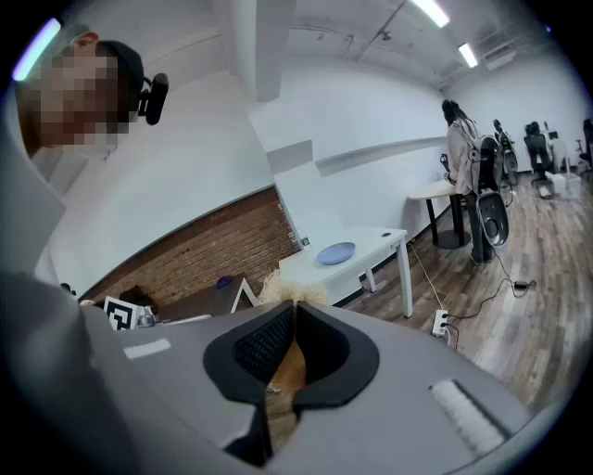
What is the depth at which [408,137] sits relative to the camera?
148.5cm

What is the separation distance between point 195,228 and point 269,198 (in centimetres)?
79.4

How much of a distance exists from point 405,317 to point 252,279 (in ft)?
4.83

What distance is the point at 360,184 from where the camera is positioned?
1.51 metres

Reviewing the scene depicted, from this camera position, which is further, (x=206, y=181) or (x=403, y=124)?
(x=403, y=124)

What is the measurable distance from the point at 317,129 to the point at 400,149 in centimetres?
143.7

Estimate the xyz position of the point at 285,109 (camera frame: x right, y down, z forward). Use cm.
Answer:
(-9.8, -105.0, 96.2)

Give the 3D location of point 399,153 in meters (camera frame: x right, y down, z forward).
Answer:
(1.517, -1.182, 1.634)

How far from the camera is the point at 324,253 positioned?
2.939 feet

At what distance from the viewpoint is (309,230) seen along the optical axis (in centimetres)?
123.3

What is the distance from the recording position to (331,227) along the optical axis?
4.177 feet

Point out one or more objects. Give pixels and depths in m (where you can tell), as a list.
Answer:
- plate [334,252]: 0.885 m
- sponge [285,293]: 0.116 m
- person [461,149]

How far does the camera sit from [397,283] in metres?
1.31

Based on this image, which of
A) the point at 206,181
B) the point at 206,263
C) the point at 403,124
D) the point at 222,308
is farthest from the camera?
the point at 403,124

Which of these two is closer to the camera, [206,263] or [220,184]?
[220,184]

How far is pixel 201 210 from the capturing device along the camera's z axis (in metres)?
1.07

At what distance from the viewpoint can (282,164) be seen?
3.612 feet

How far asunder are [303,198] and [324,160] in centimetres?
48.2
